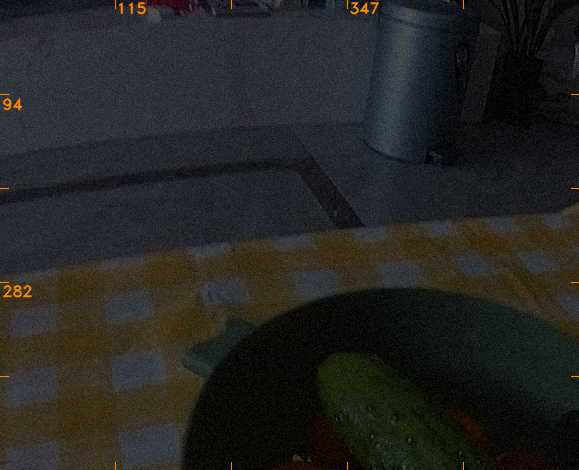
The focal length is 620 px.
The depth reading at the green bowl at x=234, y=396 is 0.24 m.
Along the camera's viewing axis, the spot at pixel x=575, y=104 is 1.95 m out.
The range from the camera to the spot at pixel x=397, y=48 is 1.46 m.
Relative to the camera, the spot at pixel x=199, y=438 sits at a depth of 0.21 m.
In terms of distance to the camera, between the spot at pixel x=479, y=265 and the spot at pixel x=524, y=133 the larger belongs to the spot at pixel x=524, y=133.
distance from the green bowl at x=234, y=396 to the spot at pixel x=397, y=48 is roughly 1.36 m
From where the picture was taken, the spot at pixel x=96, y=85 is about 1.48 m away.
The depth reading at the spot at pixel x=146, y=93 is 1.54 m.
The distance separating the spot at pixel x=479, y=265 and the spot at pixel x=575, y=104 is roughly 1.77 m.
